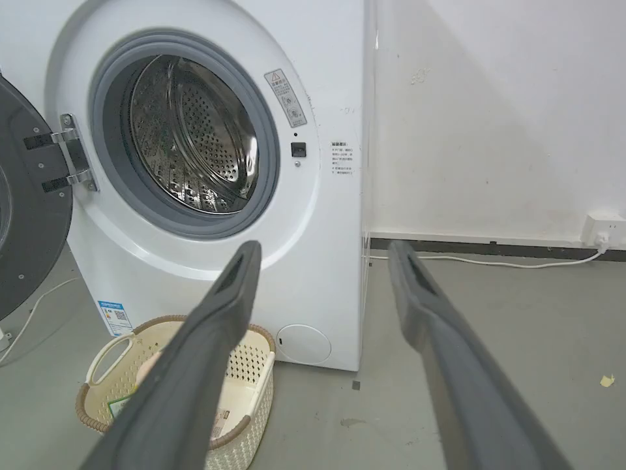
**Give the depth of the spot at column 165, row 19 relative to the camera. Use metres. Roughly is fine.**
0.43 m

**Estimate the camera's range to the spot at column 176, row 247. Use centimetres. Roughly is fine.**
62 cm

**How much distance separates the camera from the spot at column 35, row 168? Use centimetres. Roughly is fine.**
51 cm

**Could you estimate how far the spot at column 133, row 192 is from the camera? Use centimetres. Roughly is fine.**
59 cm

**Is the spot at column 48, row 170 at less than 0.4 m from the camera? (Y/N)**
N

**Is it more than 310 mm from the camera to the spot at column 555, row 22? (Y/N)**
Y

